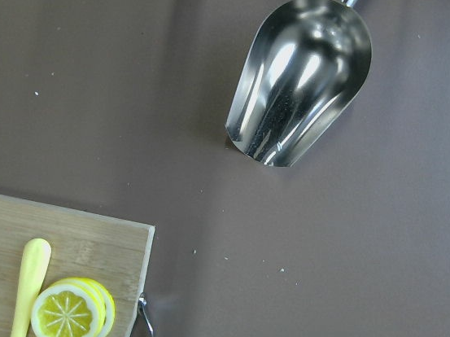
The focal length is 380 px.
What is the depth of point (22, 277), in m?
0.321
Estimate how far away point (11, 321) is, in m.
0.327
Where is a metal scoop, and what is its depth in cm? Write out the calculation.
Location: (307, 65)
Opposite edges: (256, 35), (367, 74)
Apparent size = √((367 − 256)² + (74 − 35)²) = 118 px
Physical size ≈ 9.5 cm
Distance = focal length × physical size ÷ apparent size = 380 × 9.5 ÷ 118 = 30.6 cm
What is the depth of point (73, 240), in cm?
32.8
